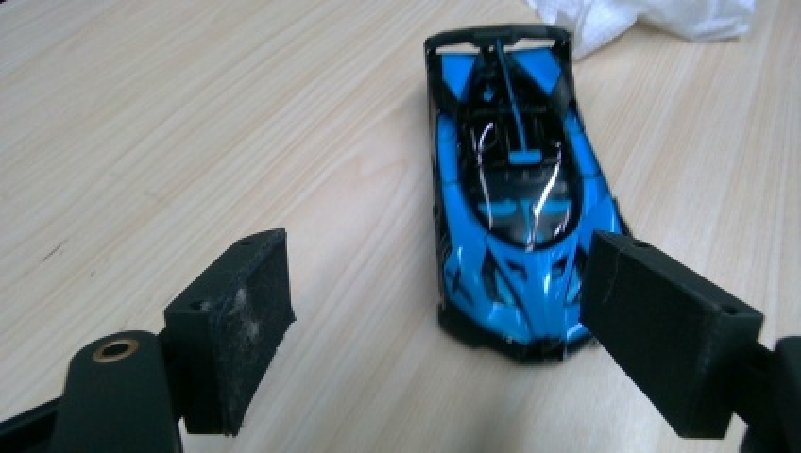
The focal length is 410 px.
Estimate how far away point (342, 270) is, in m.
0.168
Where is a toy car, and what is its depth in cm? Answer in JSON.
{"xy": [524, 202], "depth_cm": 14.9}
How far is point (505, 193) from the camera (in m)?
0.151
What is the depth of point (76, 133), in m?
0.228
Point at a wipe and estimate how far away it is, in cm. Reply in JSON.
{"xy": [699, 19], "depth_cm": 22.3}
